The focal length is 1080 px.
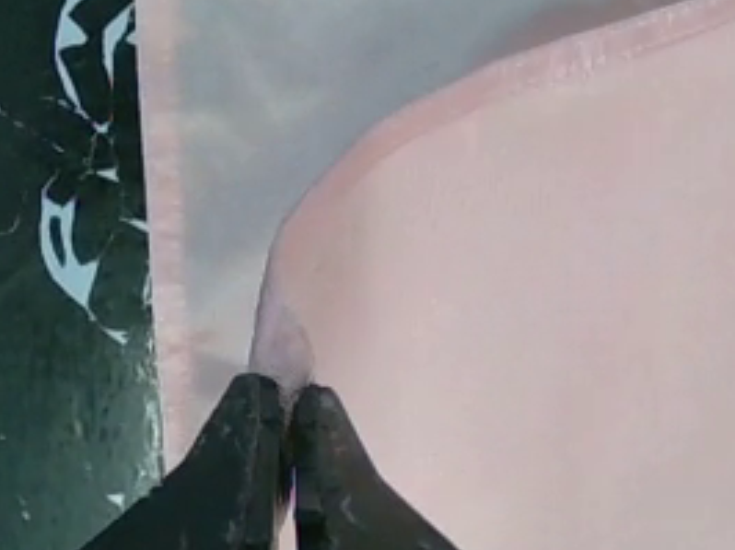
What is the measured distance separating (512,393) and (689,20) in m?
0.088

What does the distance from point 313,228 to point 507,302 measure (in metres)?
0.045

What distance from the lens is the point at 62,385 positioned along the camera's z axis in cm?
24.4

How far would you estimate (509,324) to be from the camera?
9.30 inches

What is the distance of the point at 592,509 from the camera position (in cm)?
24.3

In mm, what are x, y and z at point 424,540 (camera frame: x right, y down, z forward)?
(5, 22, 90)

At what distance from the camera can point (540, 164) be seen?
232mm

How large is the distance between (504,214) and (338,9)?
56 millimetres

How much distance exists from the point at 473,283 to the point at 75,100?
0.316ft

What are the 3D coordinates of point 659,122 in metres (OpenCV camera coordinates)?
(0.061, -0.032, 0.230)

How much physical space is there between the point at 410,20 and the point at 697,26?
0.060 meters

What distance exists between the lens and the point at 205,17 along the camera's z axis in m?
0.232

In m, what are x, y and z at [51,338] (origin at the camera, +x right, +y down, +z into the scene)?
(-0.072, 0.014, 0.242)

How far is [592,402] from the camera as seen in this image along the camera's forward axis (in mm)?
239

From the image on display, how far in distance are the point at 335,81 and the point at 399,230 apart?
3.5 cm

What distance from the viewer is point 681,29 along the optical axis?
0.753ft

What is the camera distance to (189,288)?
0.240 meters

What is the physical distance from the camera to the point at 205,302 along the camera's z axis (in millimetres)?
240
